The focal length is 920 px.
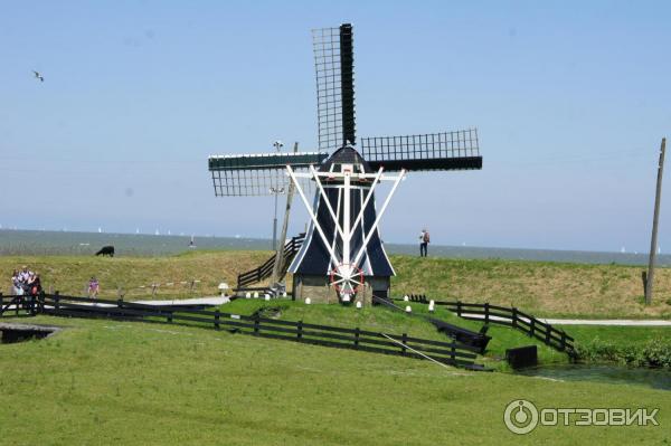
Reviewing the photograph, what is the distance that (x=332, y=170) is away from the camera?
44594 mm

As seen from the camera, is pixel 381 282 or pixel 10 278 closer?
pixel 381 282

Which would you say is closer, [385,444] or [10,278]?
[385,444]

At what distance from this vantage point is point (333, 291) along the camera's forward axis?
144 feet

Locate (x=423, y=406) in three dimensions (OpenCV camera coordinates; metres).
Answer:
(2.49, 5.21, 26.20)

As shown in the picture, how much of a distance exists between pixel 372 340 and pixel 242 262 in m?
39.7

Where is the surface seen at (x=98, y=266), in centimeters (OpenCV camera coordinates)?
(-1683, 310, 6562)

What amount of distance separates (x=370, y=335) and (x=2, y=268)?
32.9m

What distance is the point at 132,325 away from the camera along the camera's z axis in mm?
37781

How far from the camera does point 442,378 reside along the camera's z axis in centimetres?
3066

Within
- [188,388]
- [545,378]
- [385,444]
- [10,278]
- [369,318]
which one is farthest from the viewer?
[10,278]

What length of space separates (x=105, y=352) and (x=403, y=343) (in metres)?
11.3

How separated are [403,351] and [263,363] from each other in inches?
269

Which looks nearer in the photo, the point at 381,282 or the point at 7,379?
the point at 7,379

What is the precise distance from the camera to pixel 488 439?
22.5 metres

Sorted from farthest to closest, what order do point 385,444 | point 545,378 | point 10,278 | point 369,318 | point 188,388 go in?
point 10,278, point 369,318, point 545,378, point 188,388, point 385,444

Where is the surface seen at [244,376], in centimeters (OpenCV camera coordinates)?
(-289, 485, 2922)

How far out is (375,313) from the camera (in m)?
41.7

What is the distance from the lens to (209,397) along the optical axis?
84.7 feet

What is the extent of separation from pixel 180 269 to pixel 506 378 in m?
42.3

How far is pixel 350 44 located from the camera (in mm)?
47344

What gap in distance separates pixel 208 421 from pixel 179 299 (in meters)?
36.5

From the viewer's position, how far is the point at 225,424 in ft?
75.4
